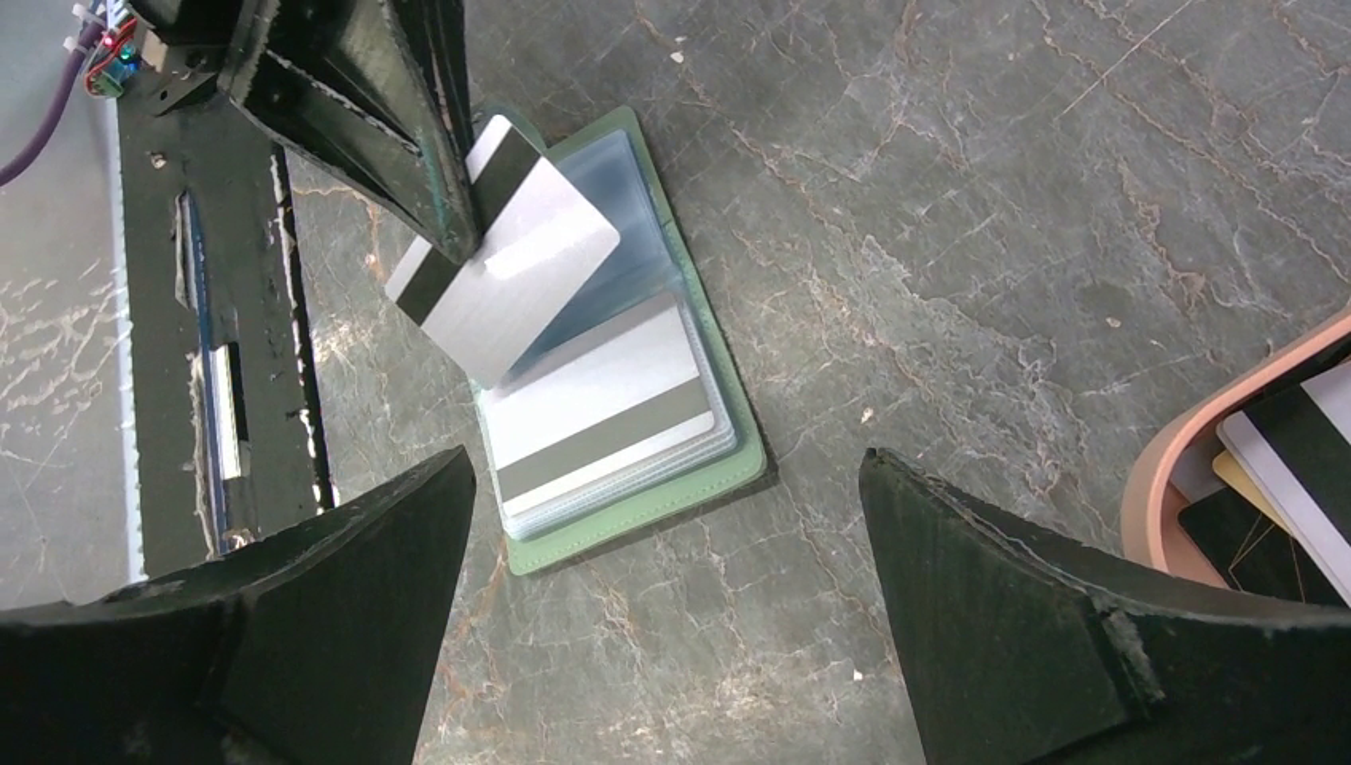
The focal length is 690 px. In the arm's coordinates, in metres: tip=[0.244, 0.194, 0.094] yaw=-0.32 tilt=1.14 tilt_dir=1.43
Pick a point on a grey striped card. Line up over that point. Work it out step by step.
Grey striped card: pixel (501, 263)
Going straight down, the gripper lands at: (760, 488)
Offset right in the image ≈ -0.074 m
Offset up in the image ≈ 0.073 m
Image right, in the arm's axes = (cos(yaw), sin(yaw)) = (cos(-0.32), sin(-0.32)) = (0.949, -0.315)
Image up, in the arm's axes = (-sin(yaw), cos(yaw)) = (0.315, 0.949)
Move = offset right * image right + offset up * image up = -0.074 * (0.949, -0.315) + 0.073 * (0.315, 0.949) = (-0.047, 0.093) m
New position = tip + move = (0.244, 0.194) + (-0.047, 0.093) = (0.197, 0.287) m
Length of the move = sqrt((-0.047)^2 + 0.093^2) = 0.104 m
Lined up to begin with (within 0.02 m)? 0.104 >= 0.02, so no
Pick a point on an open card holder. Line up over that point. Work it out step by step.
Open card holder: pixel (638, 517)
Going straight down, the gripper lands at: (760, 488)
Offset right in the image ≈ -0.040 m
Offset up in the image ≈ -0.009 m
Image right, in the arm's axes = (cos(yaw), sin(yaw)) = (cos(-0.32), sin(-0.32)) = (0.949, -0.315)
Image up, in the arm's axes = (-sin(yaw), cos(yaw)) = (0.315, 0.949)
Move = offset right * image right + offset up * image up = -0.040 * (0.949, -0.315) + (-0.009) * (0.315, 0.949) = (-0.041, 0.004) m
New position = tip + move = (0.244, 0.194) + (-0.041, 0.004) = (0.203, 0.198) m
Length of the move = sqrt((-0.041)^2 + 0.004^2) = 0.041 m
Lined up to begin with (within 0.02 m)? 0.041 >= 0.02, so no
